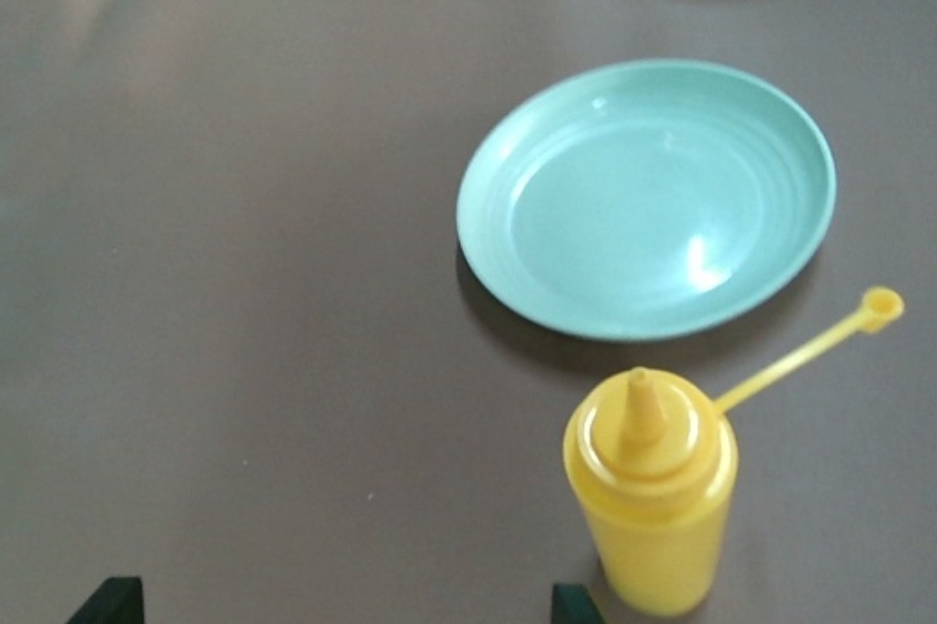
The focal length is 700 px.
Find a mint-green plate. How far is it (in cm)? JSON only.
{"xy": [650, 196], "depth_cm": 39.9}
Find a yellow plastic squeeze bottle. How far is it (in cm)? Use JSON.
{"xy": [650, 445], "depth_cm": 18.2}
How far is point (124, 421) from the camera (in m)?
0.448
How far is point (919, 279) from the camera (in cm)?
33.4
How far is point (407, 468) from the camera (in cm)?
36.9
